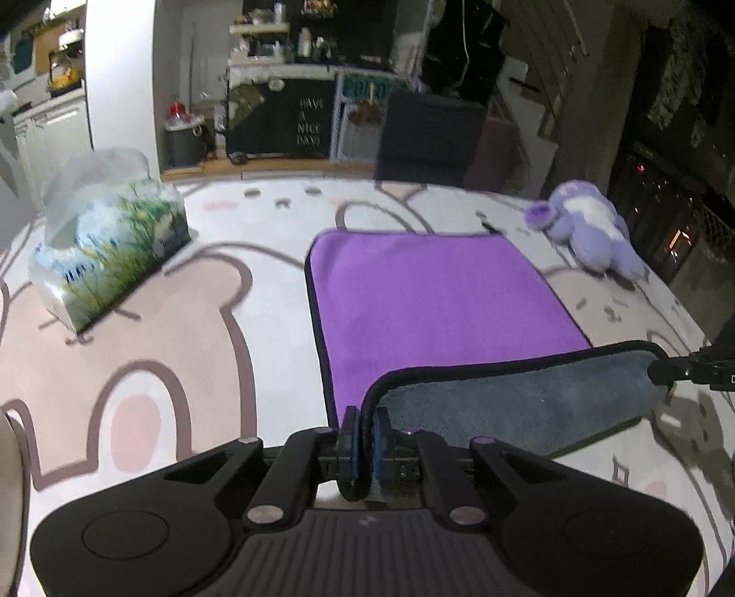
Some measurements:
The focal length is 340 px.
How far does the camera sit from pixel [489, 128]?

155.7 cm

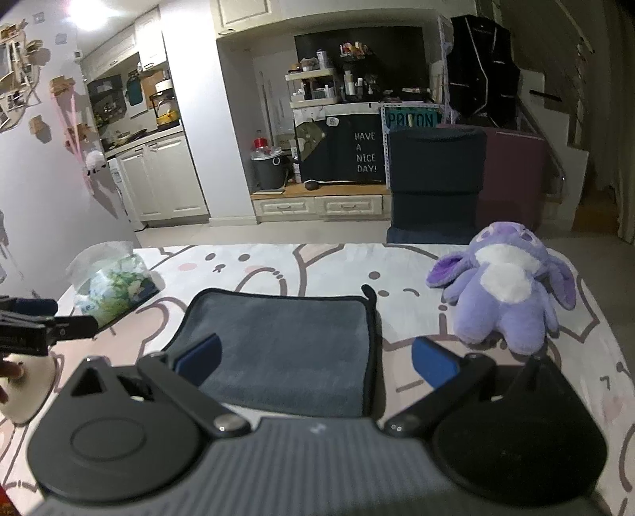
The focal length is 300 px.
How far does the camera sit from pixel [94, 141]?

85.9 cm

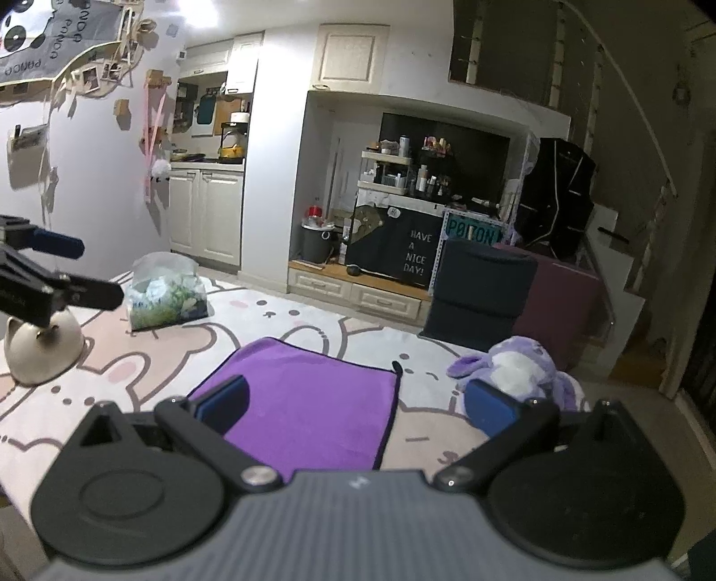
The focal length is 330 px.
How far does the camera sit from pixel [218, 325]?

63.4 cm

